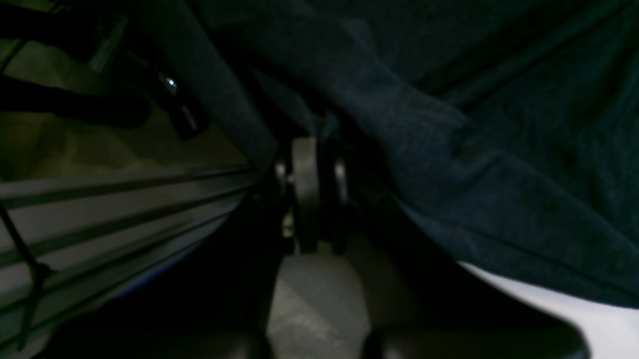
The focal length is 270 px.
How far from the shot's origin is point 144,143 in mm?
994

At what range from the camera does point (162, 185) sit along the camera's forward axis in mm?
218

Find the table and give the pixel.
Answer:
(599, 319)

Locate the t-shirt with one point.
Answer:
(449, 125)

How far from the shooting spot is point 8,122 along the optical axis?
1.056m

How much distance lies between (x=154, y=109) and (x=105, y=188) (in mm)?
957

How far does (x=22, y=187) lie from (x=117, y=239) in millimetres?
52

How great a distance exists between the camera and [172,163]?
3.219ft

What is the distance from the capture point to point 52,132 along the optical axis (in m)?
1.045

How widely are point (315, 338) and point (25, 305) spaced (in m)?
0.968

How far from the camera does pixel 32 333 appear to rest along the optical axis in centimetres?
14.0

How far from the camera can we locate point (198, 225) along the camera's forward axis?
21.6cm

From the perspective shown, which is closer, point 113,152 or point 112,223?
point 112,223

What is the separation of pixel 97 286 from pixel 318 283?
82.8cm

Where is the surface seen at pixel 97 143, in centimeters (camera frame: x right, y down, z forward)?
(-84.0, -13.6, 102.1)

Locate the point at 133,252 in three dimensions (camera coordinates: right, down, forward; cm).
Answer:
(-11.4, 4.4, 16.6)

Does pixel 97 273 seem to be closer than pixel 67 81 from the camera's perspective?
Yes

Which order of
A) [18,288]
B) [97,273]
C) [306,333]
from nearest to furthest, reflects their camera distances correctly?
[18,288]
[97,273]
[306,333]

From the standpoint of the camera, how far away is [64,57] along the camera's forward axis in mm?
1014
